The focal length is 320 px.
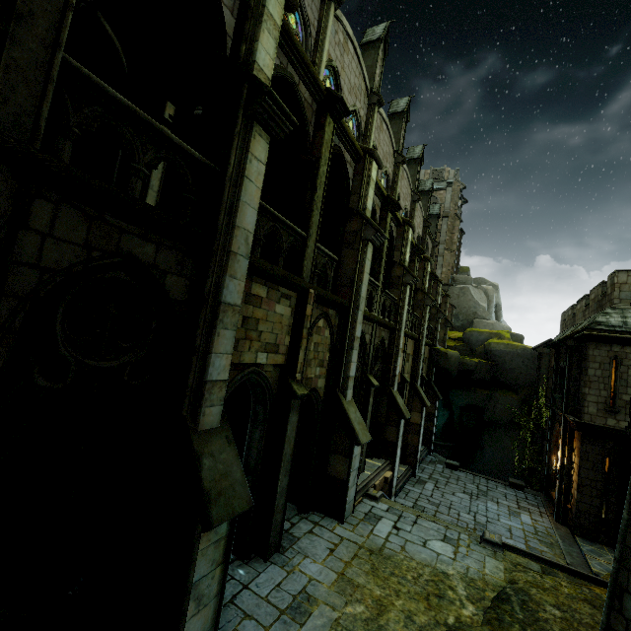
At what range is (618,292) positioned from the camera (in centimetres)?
1627

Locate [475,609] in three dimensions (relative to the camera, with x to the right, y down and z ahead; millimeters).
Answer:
(3517, 6460, 6926)

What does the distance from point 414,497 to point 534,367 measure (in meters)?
17.3

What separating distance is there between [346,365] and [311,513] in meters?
4.71

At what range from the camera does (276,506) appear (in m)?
7.59

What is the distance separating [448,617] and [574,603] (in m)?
3.23

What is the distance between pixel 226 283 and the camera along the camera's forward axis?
5352 millimetres

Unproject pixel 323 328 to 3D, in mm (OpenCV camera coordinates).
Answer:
(258, 409, 9695)

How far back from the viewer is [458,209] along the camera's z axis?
43.7 meters

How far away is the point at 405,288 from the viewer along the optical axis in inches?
626

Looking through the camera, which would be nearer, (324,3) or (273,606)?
(273,606)

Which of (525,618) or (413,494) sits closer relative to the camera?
(525,618)

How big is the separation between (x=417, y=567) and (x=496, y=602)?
5.73 feet

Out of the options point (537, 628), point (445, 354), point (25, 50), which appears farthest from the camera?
point (445, 354)

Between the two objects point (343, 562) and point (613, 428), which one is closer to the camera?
point (343, 562)

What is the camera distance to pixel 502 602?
282 inches

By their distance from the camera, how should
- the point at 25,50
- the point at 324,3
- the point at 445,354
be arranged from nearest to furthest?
the point at 25,50 < the point at 324,3 < the point at 445,354

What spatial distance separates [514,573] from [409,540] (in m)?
2.67

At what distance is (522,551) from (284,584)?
728cm

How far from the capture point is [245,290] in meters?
6.48

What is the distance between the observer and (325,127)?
8523 millimetres

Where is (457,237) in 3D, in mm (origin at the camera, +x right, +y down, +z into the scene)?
(18923, -10411, 41906)

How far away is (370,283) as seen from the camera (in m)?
12.5
